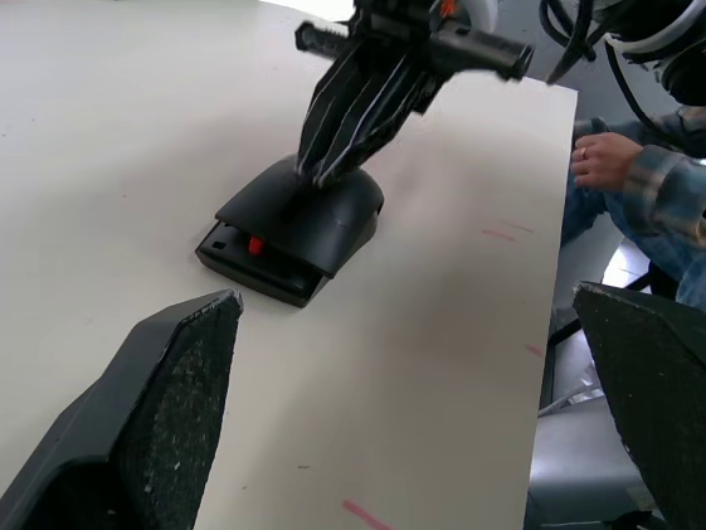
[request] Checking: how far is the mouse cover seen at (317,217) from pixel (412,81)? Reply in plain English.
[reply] Close to 73mm.
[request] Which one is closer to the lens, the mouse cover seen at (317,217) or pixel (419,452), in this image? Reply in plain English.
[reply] Should be pixel (419,452).
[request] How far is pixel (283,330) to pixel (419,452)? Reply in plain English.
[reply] Just about 71mm.
